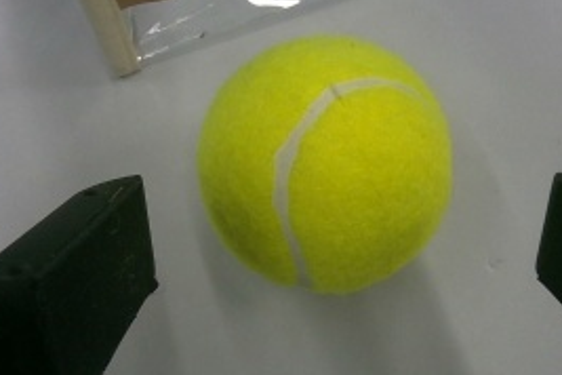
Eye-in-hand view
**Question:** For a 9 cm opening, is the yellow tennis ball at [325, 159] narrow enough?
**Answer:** Yes.

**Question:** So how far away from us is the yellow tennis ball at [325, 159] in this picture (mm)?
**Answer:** 92 mm.

